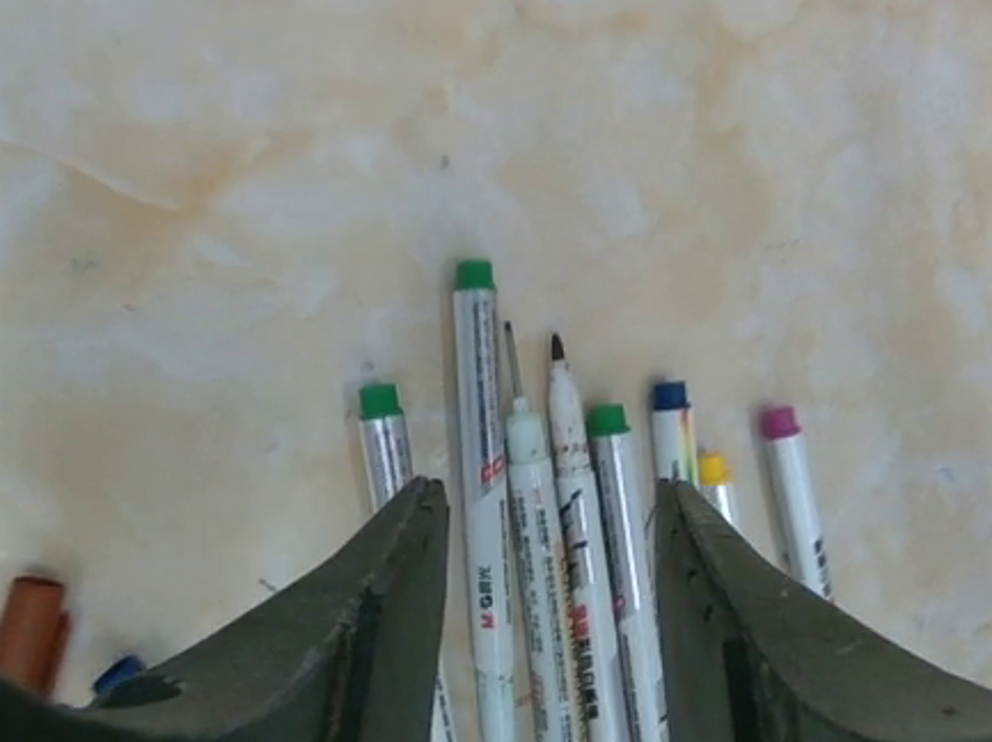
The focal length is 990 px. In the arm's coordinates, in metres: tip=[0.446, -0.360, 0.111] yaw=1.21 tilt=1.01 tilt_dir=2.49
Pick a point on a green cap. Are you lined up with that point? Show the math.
Green cap: pixel (608, 415)
Where the gripper would land if lowered straight down: (379, 484)
Offset right in the picture ≈ 0.058 m
Offset up in the picture ≈ 0.017 m
Picture right, in the arm's axes = (cos(yaw), sin(yaw)) = (cos(1.21), sin(1.21)) = (0.353, 0.936)
Picture up, in the arm's axes = (-sin(yaw), cos(yaw)) = (-0.936, 0.353)
Move = offset right × picture right + offset up × picture up = 0.058 × (0.353, 0.936) + 0.017 × (-0.936, 0.353) = (0.005, 0.060) m
Target = tip + move = (0.446, -0.360) + (0.005, 0.060) = (0.451, -0.300) m
Distance to move = √(0.005² + 0.060²) = 0.060 m
Lined up (within 0.02 m)? 0.060 ≥ 0.02, so no
